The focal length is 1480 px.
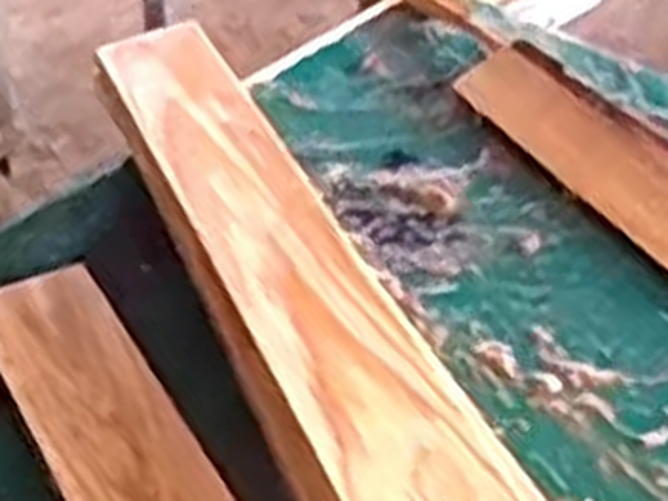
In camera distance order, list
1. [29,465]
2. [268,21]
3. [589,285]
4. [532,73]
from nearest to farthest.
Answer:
[29,465] → [589,285] → [532,73] → [268,21]

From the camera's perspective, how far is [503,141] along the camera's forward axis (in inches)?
38.28

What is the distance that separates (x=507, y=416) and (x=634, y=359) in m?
0.084

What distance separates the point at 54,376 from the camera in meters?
0.773

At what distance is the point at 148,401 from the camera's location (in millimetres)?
761

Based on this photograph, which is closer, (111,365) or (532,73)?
(111,365)

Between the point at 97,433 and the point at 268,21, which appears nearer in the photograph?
the point at 97,433

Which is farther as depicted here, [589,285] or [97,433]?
[589,285]

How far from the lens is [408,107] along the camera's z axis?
39.85 inches

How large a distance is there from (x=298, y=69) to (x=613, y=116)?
220 mm

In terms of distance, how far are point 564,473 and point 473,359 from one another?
0.093 m

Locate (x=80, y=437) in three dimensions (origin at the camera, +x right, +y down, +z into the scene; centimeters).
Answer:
(-12.8, 9.5, 73.9)

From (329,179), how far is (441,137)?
0.277 feet

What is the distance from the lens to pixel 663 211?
891mm

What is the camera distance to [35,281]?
82.4cm

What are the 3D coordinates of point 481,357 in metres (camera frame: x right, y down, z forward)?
(0.079, 0.058, 0.815)

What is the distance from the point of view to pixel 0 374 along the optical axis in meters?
0.787

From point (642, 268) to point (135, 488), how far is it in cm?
33.5

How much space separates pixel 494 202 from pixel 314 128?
142 millimetres

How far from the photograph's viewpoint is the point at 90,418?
74.8 centimetres

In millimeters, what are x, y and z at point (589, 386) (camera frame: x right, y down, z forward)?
(133, 71, 795)

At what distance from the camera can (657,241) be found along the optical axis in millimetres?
882

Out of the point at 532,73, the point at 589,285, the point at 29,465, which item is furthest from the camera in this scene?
the point at 532,73
